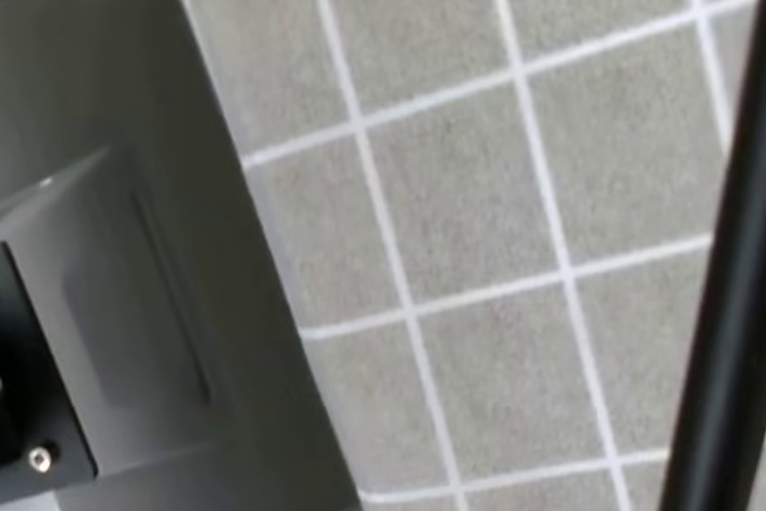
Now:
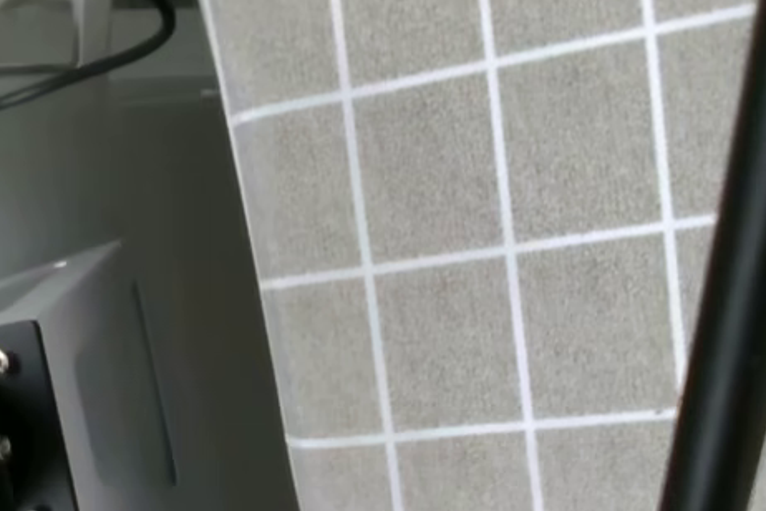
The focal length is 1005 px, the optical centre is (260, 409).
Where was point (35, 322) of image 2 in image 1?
[4, 244]
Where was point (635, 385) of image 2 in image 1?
[686, 209]
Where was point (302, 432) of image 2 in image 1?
[313, 320]
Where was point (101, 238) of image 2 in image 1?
[92, 147]
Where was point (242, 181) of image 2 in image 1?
[203, 43]
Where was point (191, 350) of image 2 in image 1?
[205, 255]
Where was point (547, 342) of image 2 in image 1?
[577, 173]
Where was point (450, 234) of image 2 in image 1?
[447, 64]
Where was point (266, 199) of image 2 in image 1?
[232, 60]
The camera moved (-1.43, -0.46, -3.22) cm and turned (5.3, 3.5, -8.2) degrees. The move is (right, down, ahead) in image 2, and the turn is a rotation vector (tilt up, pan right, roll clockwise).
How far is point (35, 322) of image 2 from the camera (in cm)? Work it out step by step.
Match in image 1: (4, 244)
Lens distortion: small
Corrected for the turn = (4, 244) rotated by (-5.3, -3.5, 8.2) degrees = (-39, 297)
Shift in x = -39 − 35 = -74 px
Pixels from centre = -39 − 260 = -299 px
Depth = (focal length × move right − pixels from centre × move ahead) ÷ shift = (1005 × (-1.43) − (-299) × (-3.22)) ÷ (-74) = (-1437.15 − 962.78) ÷ (-74) = -2399.93 ÷ (-74) = 32.4 cm
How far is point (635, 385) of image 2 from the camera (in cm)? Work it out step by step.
Match in image 1: (686, 209)
Lens distortion: small
Corrected for the turn = (686, 209) rotated by (-5.3, -3.5, 8.2) degrees = (628, 363)
Shift in y = 363 − 385 = -22 px
Pixels from centre = 363 − 409 = -46 px
Depth = (focal length × move down − pixels from centre × move ahead) ÷ shift = (1005 × (-0.46) − (-46) × (-3.22)) ÷ (-22) = (-462.3 − 148.12) ÷ (-22) = -610.42 ÷ (-22) = 27.7 cm
